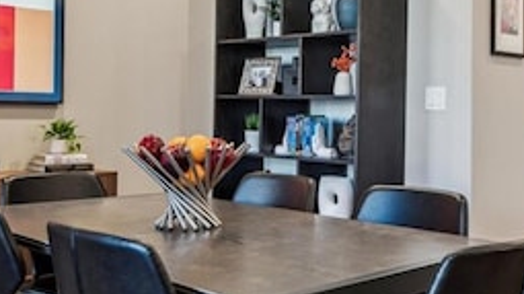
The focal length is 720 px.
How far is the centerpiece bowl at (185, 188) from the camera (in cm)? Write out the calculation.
Edge pixels: (124, 151), (247, 151)
Actual span: about 34.8 cm
Span in the image = 247 - 124 = 123 px
Depth = focal length * actual span / span in the image = 720 * 34.8 / 123 = 203.7 cm
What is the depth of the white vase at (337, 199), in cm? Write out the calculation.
Edge pixels: (335, 175), (335, 217)
Actual span: about 21.9 cm
Span in the image = 217 - 175 = 42 px
Depth = focal length * actual span / span in the image = 720 * 21.9 / 42 = 375.4 cm
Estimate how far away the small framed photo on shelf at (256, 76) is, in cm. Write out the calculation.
Edge pixels: (240, 76), (279, 76)
Actual span: about 22.3 cm
Span in the image = 279 - 240 = 39 px
Depth = focal length * actual span / span in the image = 720 * 22.3 / 39 = 411.7 cm
